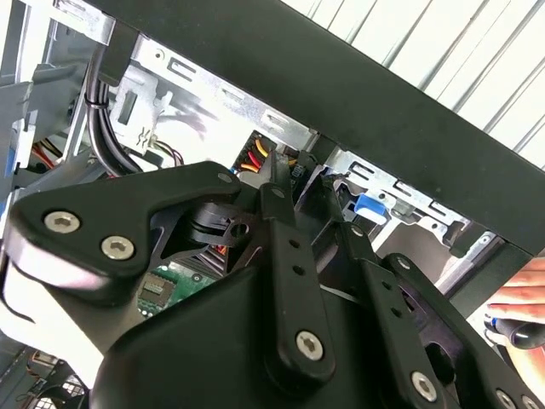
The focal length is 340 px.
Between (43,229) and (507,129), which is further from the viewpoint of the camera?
(507,129)

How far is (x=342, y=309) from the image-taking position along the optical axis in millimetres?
87

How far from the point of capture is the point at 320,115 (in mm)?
142

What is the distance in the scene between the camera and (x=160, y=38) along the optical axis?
0.130 meters

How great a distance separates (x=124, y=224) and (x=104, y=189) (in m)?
0.013

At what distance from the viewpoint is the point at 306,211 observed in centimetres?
14.8

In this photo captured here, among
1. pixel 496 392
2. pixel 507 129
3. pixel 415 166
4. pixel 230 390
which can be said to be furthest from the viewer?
pixel 507 129

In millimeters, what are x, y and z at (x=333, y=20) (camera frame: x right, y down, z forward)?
(51, -149, 275)

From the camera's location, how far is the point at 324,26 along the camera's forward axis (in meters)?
0.278

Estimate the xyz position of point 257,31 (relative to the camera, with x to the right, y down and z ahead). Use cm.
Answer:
(-0.5, -6.5, 12.8)

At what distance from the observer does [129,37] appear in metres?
0.134

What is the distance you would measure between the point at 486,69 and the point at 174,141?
0.292 metres

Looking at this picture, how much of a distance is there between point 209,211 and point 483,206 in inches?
5.20

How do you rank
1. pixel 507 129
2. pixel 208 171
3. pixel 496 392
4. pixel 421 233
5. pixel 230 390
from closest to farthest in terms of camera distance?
pixel 230 390
pixel 496 392
pixel 208 171
pixel 421 233
pixel 507 129

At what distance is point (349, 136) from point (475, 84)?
0.755ft

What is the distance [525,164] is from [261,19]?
0.433 ft

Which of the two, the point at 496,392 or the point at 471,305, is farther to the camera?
the point at 471,305

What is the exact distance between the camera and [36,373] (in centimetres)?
34.6

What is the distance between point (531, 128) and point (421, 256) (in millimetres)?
202

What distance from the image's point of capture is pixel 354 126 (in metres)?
0.144

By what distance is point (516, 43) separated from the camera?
28.6 cm

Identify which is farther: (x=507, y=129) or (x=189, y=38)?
(x=507, y=129)

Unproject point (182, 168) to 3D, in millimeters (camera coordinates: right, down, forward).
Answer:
(-28, -11, 108)
